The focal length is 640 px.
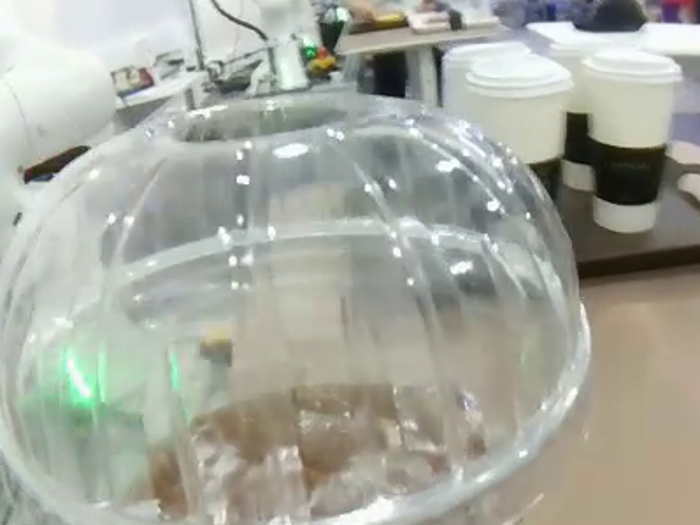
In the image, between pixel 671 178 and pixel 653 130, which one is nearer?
pixel 653 130

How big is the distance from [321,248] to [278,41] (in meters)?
2.456

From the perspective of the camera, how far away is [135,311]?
3.59 inches

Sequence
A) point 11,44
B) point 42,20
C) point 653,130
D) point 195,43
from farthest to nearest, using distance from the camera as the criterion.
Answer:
point 195,43, point 42,20, point 11,44, point 653,130

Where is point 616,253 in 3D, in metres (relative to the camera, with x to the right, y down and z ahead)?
(0.243, -0.012, 0.549)

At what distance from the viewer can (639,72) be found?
49.5 cm

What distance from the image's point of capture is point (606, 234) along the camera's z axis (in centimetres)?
58.6

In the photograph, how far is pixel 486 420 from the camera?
0.291ft

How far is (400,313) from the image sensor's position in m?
0.092

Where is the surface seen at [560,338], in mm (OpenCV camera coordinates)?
(33, 11, 96)

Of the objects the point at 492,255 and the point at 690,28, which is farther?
the point at 690,28

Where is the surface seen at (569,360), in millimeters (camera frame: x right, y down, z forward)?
(34, 15, 95)

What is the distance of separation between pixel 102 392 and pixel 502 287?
0.063 m

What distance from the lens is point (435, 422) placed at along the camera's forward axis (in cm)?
8.8

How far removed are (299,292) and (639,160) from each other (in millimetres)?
525

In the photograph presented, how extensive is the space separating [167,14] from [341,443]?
2.484m

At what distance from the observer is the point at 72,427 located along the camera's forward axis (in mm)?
86

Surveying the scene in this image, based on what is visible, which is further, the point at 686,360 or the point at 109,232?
the point at 686,360

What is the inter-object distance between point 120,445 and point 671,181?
721 mm

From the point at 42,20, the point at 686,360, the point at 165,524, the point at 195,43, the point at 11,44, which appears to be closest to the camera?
the point at 165,524

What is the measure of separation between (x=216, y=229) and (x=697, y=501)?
321mm

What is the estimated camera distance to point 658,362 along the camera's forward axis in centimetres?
40.9

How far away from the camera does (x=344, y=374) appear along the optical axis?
90mm
